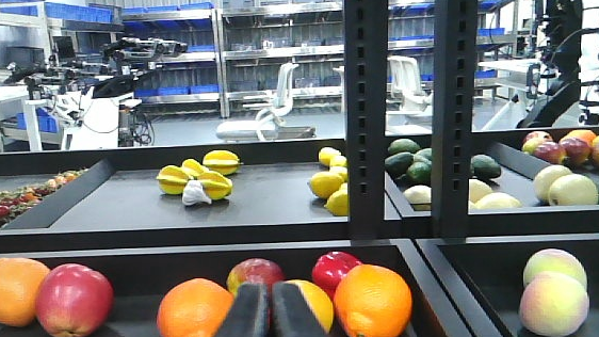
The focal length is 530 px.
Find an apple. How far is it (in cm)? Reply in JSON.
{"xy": [74, 303], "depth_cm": 67.0}
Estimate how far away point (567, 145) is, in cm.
135.6
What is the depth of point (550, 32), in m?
2.395
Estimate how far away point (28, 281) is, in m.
0.718
